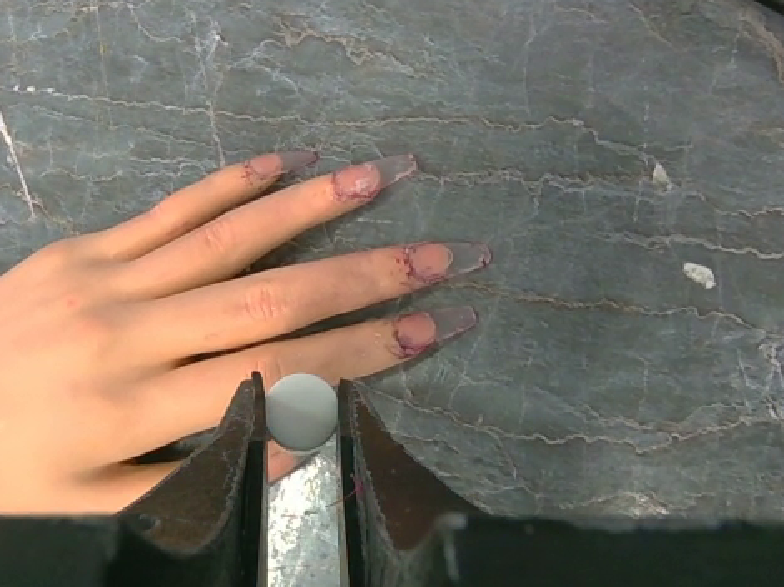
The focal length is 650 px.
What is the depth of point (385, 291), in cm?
17.2
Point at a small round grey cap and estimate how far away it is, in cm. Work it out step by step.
Location: (303, 403)
Opposite edges: (302, 374), (302, 451)
Apparent span = 451 - 374 = 77 px
Real span ≈ 1.6 cm
Distance = focal length × real span / apparent span = 650 × 1.6 / 77 = 13.5 cm
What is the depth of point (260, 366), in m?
0.171
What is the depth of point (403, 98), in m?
0.191
